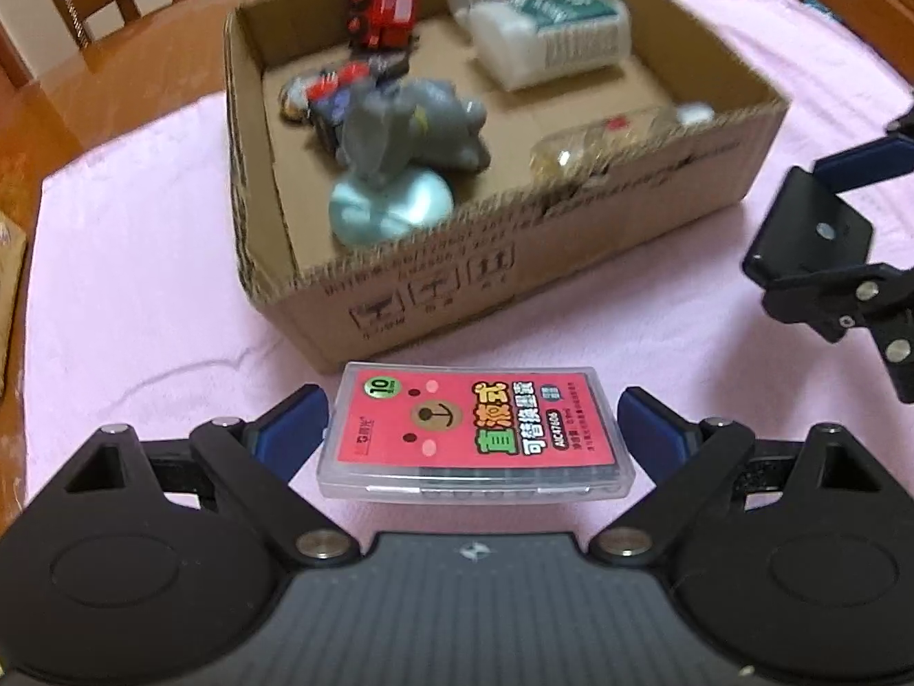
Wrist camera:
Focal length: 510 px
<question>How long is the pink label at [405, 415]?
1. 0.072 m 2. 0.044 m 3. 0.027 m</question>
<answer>1</answer>
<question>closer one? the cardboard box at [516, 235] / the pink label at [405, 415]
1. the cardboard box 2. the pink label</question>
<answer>2</answer>
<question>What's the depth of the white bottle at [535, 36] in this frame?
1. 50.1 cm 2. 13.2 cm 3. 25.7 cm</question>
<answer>3</answer>
